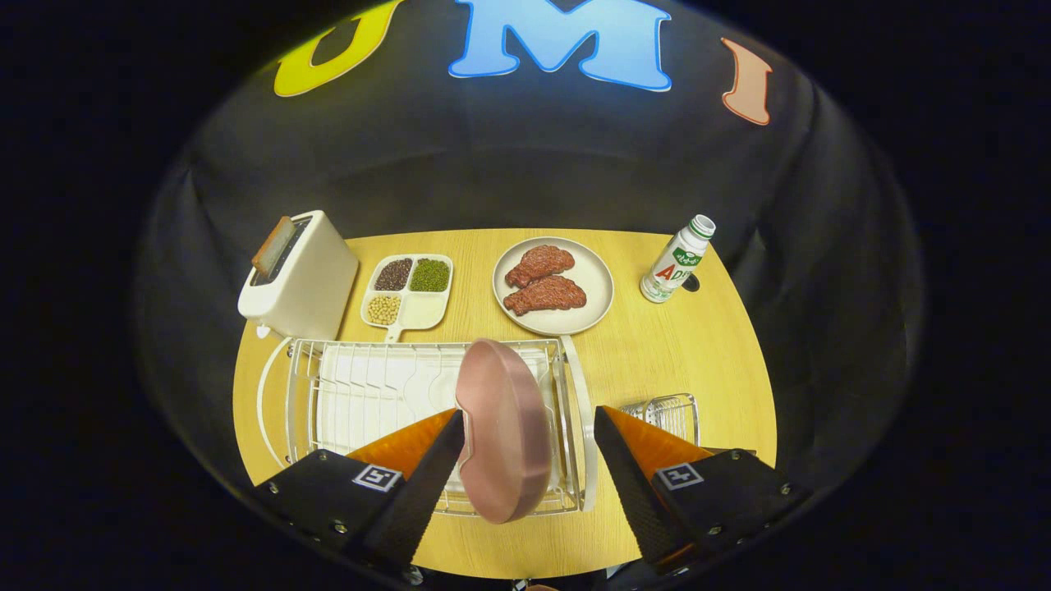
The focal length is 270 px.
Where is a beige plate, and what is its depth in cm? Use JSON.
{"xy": [594, 305], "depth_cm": 42.9}
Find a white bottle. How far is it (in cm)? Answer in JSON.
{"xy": [676, 261], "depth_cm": 35.6}
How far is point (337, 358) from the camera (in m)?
0.337
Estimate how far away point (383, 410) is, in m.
0.309
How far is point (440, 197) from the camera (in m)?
0.459
